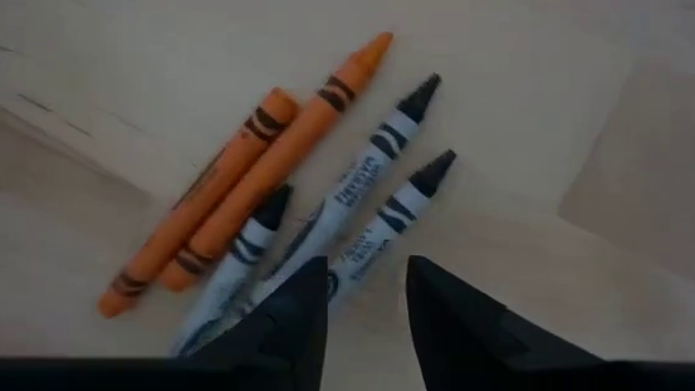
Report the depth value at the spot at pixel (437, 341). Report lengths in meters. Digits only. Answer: 0.081
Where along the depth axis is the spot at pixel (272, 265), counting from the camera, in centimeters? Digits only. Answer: 11.5
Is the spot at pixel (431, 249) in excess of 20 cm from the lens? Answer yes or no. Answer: no
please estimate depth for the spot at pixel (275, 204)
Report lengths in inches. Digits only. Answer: 4.3
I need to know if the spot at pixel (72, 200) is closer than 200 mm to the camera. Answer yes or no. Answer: yes
